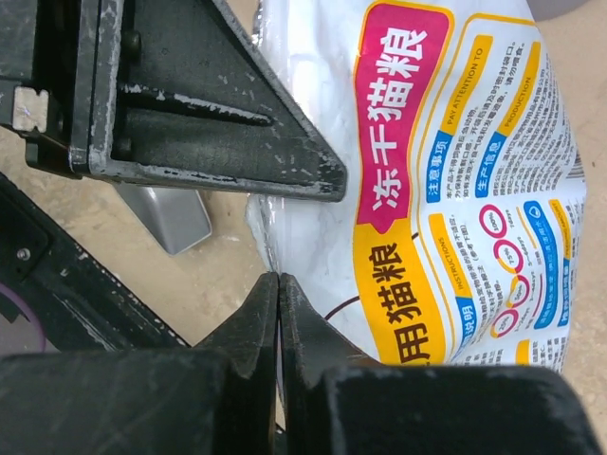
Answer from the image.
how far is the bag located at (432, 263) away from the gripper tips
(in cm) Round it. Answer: Looks like 7cm.
